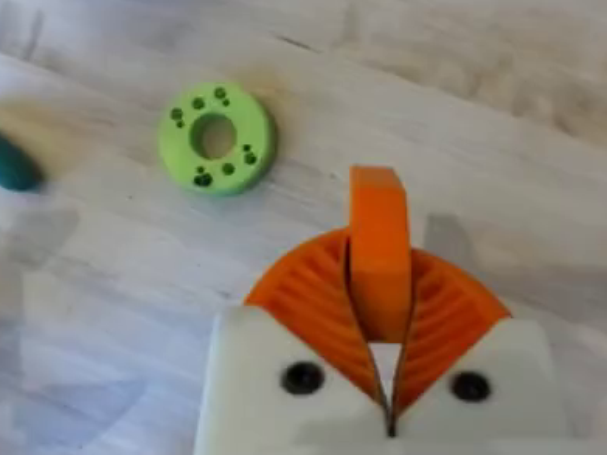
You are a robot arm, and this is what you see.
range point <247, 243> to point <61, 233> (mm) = 156
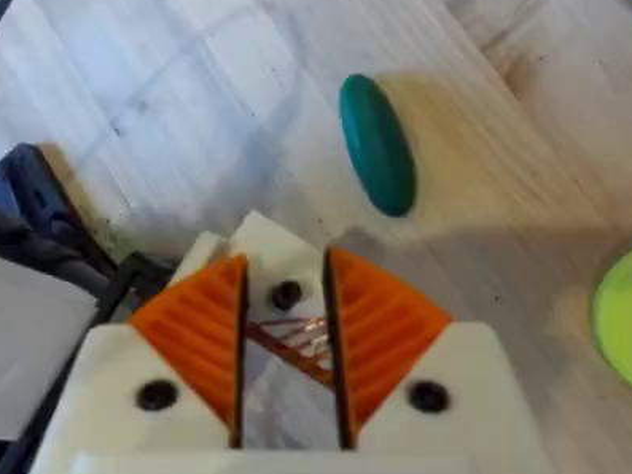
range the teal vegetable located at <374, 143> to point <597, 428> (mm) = 208
